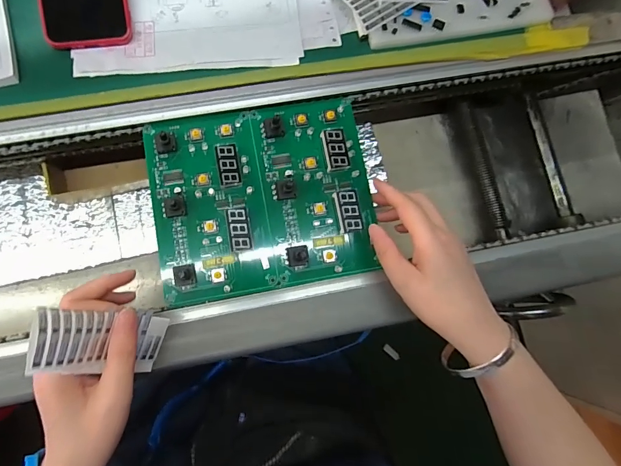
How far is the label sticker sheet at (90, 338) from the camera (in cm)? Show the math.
Endpoints: (29, 338), (161, 345)
Actual size ~ 8.6 cm
Size in pixels = sqrt((161 - 29)**2 + (345 - 338)**2) = 132 px
Focal length ~ 370 px
Depth = focal length * actual size / size in pixels = 370 * 8.6 / 132 = 24.1 cm
